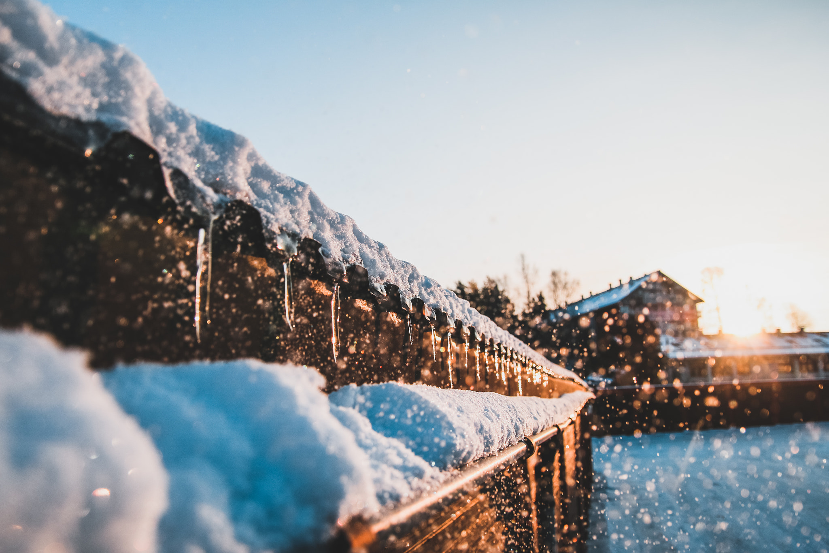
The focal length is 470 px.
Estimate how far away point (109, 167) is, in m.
2.10
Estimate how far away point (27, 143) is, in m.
1.93
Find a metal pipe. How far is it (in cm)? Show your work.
Location: (467, 477)
Edges: (364, 530), (579, 409)
Span in the image = sqrt((579 - 364)^2 + (530 - 409)^2) = 247 px
Physical span ≈ 148.1 cm
Distance from the camera = focal length * physical span / span in the image = 470 * 148.1 / 247 = 281.8 cm
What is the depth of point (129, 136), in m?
2.05
